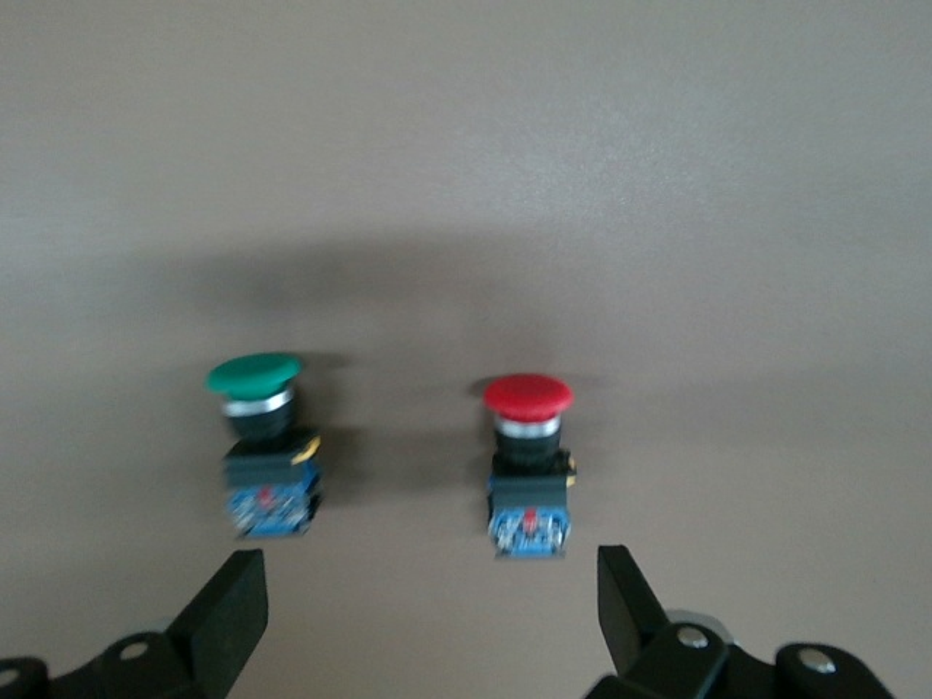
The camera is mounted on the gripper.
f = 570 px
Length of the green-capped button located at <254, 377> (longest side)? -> Approx. 0.038 m
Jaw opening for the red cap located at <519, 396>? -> Approx. 0.039 m
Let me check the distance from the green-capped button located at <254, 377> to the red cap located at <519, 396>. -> Approx. 0.116 m
